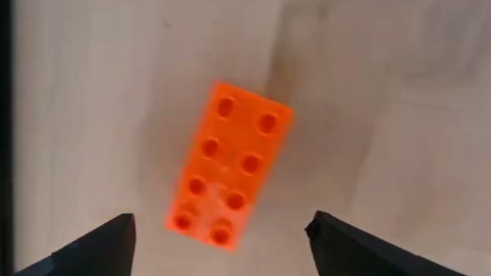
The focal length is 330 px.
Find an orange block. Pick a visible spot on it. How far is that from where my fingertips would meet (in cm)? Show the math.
Where the fingertips would meet: pixel (227, 231), depth ~ 11.0 cm
Orange block: pixel (246, 123), depth ~ 10.8 cm
Ahead = object depth - fingertip depth = 10.8 - 11.0 = -0.2 cm
Right of the fingertips ~ 0.6 cm
Down from the fingertips ~ -3.5 cm
Total distance = sqrt(ahead**2 + right**2 + down**2) = sqrt((-0.2)**2 + 0.6**2 + (-3.5)**2) = 3.6 cm
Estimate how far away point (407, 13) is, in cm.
11.1
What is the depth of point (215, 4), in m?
0.12
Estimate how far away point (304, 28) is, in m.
0.12
